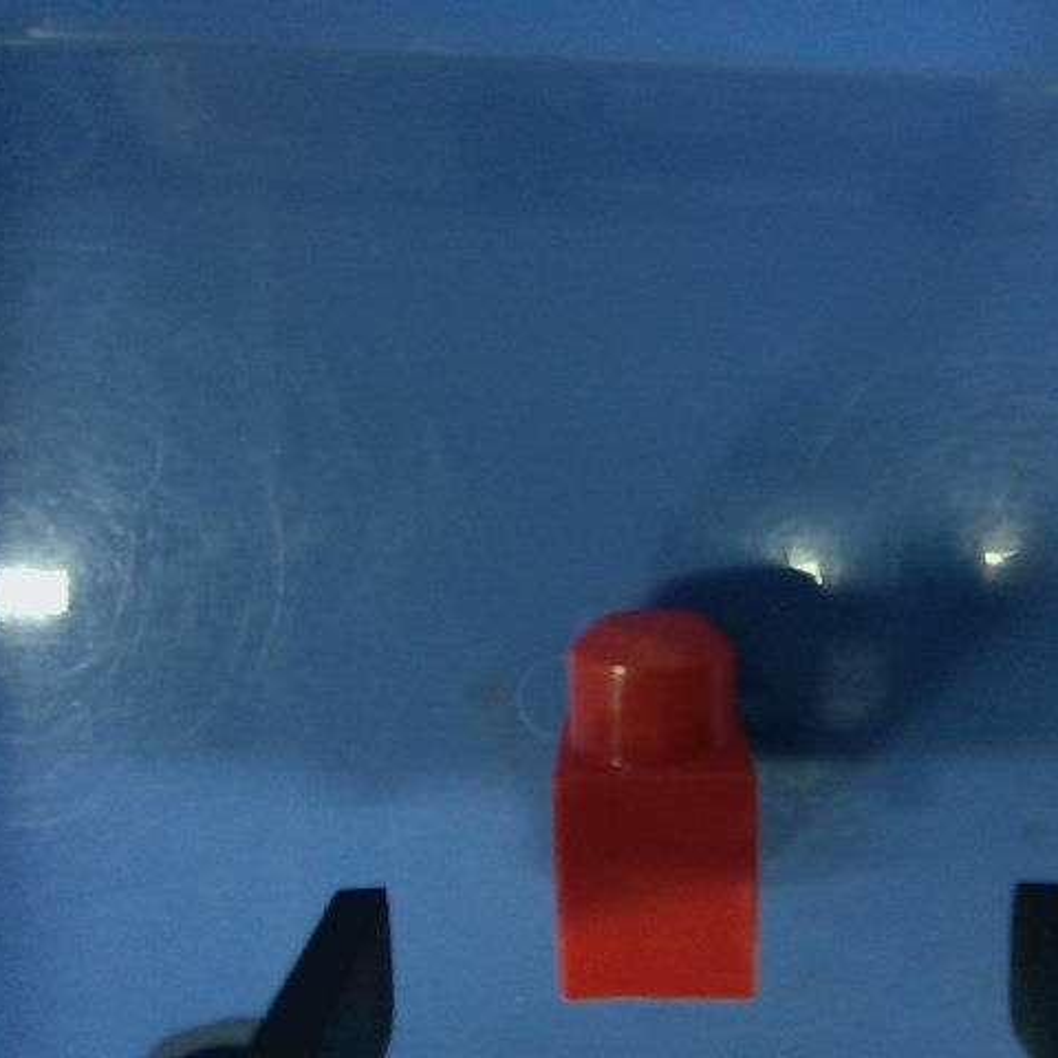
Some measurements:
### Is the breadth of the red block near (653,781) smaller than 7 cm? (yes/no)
yes

